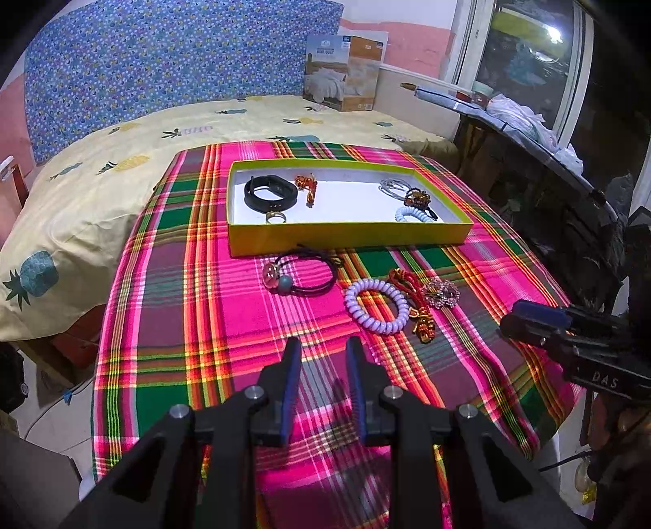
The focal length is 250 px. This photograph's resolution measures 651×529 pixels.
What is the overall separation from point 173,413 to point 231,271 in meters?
0.15

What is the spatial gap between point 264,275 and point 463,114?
2.330 feet

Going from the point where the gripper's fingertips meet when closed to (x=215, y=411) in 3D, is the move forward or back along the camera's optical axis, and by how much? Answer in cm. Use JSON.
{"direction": "back", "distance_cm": 6.0}

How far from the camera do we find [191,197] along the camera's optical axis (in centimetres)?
26.6

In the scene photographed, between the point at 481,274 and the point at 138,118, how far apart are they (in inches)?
57.89

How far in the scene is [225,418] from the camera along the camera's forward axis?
0.209 ft

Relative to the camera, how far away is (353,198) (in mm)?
311

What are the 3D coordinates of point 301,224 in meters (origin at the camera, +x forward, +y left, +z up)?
(0.201, 0.017, 0.045)

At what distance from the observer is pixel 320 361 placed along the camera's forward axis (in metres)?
0.16

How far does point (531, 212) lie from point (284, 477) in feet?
3.39

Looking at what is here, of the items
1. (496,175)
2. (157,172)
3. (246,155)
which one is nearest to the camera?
(246,155)

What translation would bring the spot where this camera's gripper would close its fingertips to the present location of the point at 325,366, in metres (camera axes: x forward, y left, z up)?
(0.026, -0.003, -0.022)

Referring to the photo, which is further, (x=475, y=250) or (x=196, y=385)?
(x=475, y=250)

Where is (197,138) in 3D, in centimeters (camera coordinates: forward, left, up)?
(64.1, 39.9, 45.4)

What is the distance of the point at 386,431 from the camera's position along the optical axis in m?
0.06

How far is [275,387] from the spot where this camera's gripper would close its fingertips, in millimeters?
50

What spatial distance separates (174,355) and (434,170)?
0.56m

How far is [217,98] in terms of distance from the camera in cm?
105.5

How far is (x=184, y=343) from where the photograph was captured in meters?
0.15

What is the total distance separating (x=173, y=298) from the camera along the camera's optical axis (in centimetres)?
17.0

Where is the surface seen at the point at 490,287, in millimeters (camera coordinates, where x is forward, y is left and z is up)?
(240, -192, -9)

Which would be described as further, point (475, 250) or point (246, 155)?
point (246, 155)

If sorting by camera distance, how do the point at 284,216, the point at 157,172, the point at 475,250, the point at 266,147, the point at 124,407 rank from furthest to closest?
the point at 157,172, the point at 266,147, the point at 475,250, the point at 284,216, the point at 124,407

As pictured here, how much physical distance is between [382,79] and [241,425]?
1.79 m

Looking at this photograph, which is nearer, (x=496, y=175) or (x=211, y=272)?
(x=211, y=272)

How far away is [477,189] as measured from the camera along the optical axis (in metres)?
1.12

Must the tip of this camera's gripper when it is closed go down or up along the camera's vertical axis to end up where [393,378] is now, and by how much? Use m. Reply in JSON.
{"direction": "down", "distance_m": 0.032}
